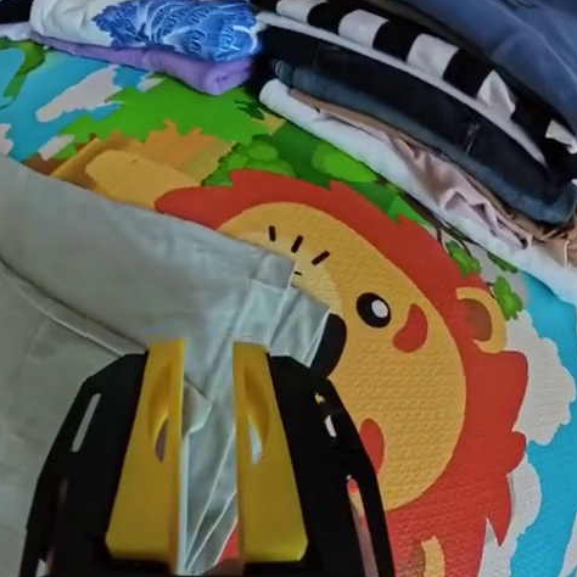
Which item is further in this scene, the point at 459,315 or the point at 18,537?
the point at 459,315

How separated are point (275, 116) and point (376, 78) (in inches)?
6.44

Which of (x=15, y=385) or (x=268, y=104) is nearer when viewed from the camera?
(x=15, y=385)

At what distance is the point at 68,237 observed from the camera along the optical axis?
0.923 ft

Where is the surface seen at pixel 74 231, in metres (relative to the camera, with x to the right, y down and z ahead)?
(-0.201, -0.062, 0.287)

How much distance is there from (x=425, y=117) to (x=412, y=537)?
17.42 inches

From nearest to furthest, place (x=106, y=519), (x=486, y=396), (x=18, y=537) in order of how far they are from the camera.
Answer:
1. (x=106, y=519)
2. (x=18, y=537)
3. (x=486, y=396)

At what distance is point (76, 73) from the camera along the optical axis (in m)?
0.460

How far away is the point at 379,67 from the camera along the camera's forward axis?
1.214 ft

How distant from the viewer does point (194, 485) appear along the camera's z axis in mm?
207

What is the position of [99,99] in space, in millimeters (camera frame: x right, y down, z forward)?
(-265, -302, 431)

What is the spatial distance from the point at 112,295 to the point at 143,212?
4.10 inches

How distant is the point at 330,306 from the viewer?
0.334m

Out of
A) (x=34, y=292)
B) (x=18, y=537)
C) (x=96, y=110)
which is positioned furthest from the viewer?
(x=96, y=110)

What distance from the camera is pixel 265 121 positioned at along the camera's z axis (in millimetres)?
474

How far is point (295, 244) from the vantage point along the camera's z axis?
14.33 inches

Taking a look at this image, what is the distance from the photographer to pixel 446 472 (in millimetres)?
279

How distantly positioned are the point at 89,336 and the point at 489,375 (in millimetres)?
407

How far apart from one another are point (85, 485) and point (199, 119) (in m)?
0.483

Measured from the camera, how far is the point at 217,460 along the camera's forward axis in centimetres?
22.4

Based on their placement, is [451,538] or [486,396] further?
[486,396]

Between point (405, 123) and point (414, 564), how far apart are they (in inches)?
18.80

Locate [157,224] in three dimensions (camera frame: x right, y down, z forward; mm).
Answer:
(-126, -66, 319)
